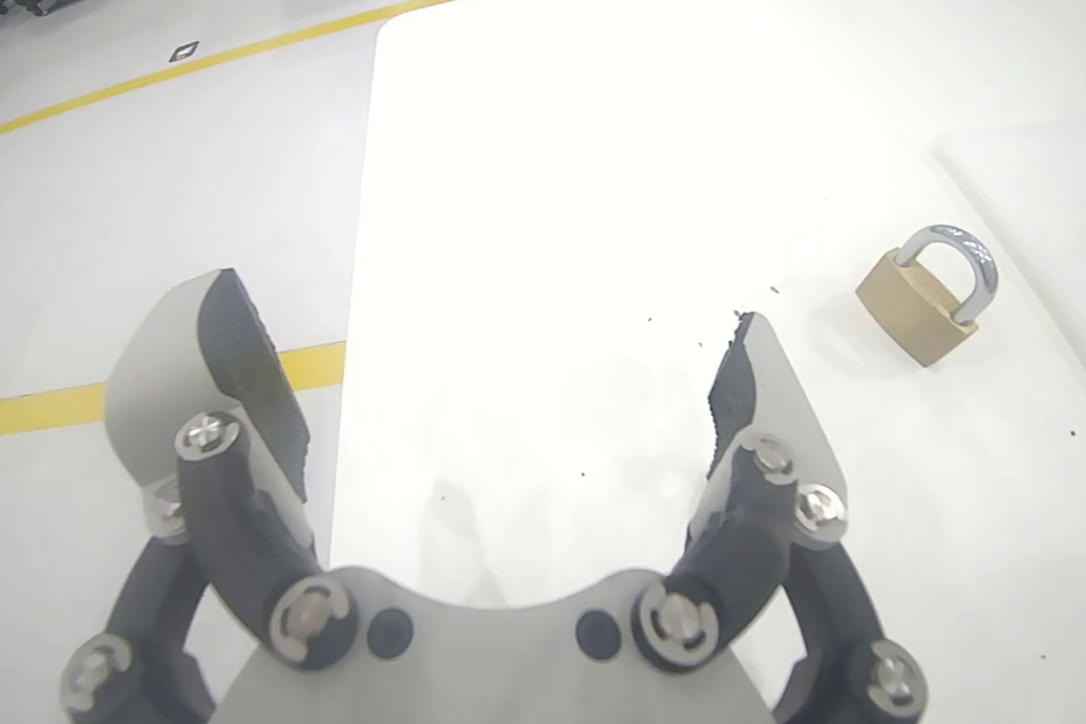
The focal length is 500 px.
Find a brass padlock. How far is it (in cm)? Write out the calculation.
Location: (914, 307)
Edges: (901, 248), (973, 333)
Apparent size = sqrt((973 - 901)^2 + (333 - 248)^2) = 111 px
Real size ≈ 4.7 cm
Distance = focal length * real size / apparent size = 500 * 4.7 / 111 = 21.2 cm
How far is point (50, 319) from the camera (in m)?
1.348
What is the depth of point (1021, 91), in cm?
28.0
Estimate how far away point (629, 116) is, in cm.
32.8
